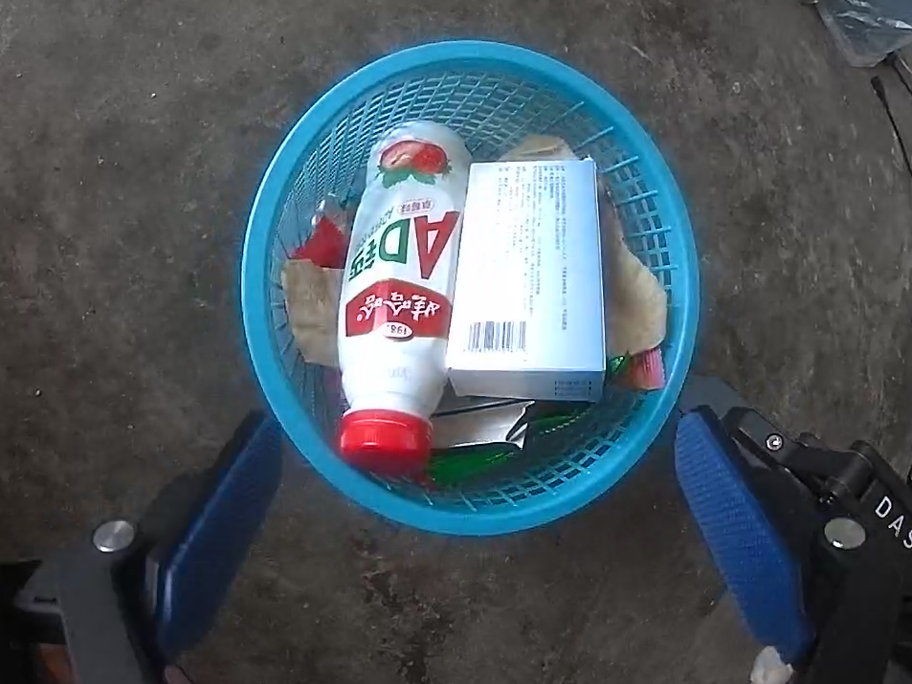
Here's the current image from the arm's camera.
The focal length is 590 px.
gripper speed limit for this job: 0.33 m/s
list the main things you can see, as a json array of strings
["blue plastic basket", "white drink bottle with red cap", "pale blue and white box", "crumpled wrappers", "gripper jaws with blue pads", "clear plastic bag"]
Give me the width of the pale blue box near 532,279, please.
0.073 metres.
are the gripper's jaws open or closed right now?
open
Range to the white strawberry-drink bottle near 398,289?
0.273 metres.
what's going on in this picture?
a gripper with blue pads is held open over a blue plastic basket on a dark floor, with a white and red drink bottle, a pale box and some wrappers inside.
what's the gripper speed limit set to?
0.33 m/s
